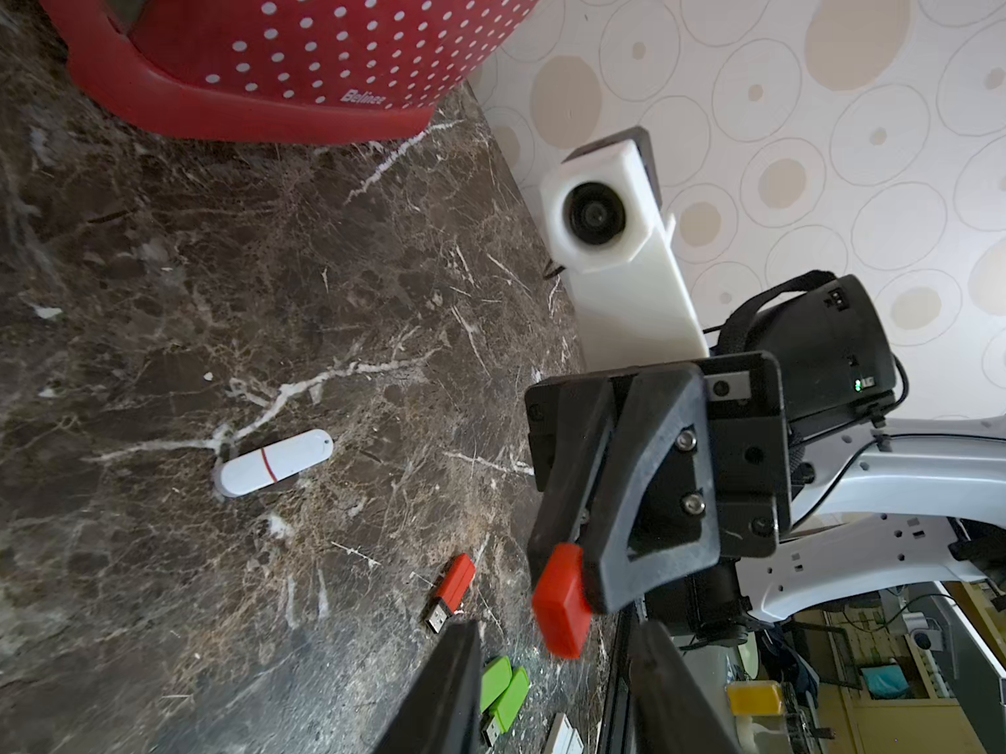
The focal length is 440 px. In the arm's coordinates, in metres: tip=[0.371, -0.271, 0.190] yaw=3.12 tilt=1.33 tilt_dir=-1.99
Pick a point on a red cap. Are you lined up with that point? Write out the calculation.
Red cap: at (560, 607)
Going straight down, the gripper lands at: (171, 692)
Offset right in the picture ~ -0.003 m
Offset up in the picture ~ 0.006 m
Picture right, in the arm's axes = (cos(yaw), sin(yaw)) = (cos(3.12), sin(3.12)) = (-1.000, 0.022)
Picture up, in the arm's axes = (-sin(yaw), cos(yaw)) = (-0.022, -1.000)
Move = offset right * picture right + offset up * picture up = -0.003 * (-1.000, 0.022) + 0.006 * (-0.022, -1.000) = (0.003, -0.006) m
New position = tip + move = (0.371, -0.271) + (0.003, -0.006) = (0.374, -0.277) m
Distance to move = sqrt(0.003**2 + (-0.006)**2) = 0.007 m
Lined up (within 0.02 m)? 0.007 < 0.02, so yes
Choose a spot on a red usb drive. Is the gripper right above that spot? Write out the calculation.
Red usb drive: at (447, 599)
Going straight down, the gripper lands at: (171, 692)
Offset right in the picture ~ 0.133 m
Offset up in the picture ~ 0.057 m
Picture right, in the arm's axes = (cos(yaw), sin(yaw)) = (cos(3.12), sin(3.12)) = (-1.000, 0.022)
Picture up, in the arm's axes = (-sin(yaw), cos(yaw)) = (-0.022, -1.000)
Move = offset right * picture right + offset up * picture up = 0.133 * (-1.000, 0.022) + 0.057 * (-0.022, -1.000) = (-0.134, -0.054) m
New position = tip + move = (0.371, -0.271) + (-0.134, -0.054) = (0.237, -0.325) m
Distance to move = sqrt((-0.134)**2 + (-0.054)**2) = 0.144 m
Lined up (within 0.02 m)? 0.144 >= 0.02, so no
